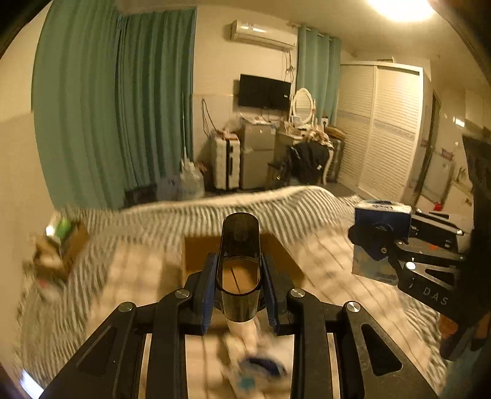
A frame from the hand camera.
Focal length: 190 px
Would the white wardrobe at (382,98) get closer to the centre if the camera's view shifted left?

no

If you covered the half of the photo that doesn't show the white wardrobe at (382,98), which half would stay visible, left or right?

right

